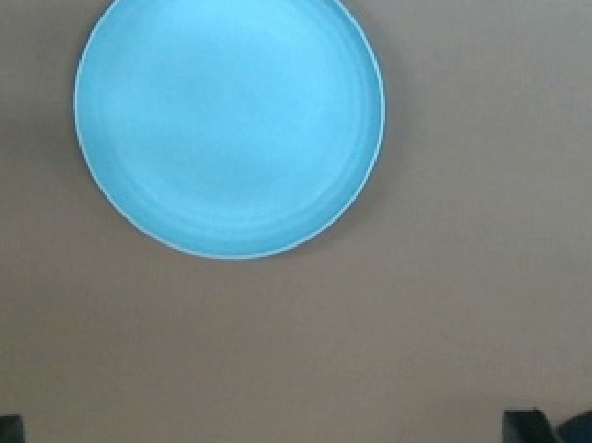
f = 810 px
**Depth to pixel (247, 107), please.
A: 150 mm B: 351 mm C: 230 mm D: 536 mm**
D: 536 mm

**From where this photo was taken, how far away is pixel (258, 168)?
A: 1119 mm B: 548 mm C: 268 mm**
B: 548 mm

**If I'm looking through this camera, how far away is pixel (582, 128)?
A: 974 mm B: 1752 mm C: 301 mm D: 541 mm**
D: 541 mm

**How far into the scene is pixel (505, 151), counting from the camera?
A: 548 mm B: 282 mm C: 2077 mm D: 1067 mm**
A: 548 mm

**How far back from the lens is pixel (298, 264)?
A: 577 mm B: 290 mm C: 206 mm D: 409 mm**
A: 577 mm

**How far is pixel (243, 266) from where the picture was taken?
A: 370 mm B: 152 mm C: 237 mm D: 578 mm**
D: 578 mm

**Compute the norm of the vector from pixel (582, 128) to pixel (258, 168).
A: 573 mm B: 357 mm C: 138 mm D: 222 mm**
D: 222 mm

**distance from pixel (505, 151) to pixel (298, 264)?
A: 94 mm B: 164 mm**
B: 164 mm

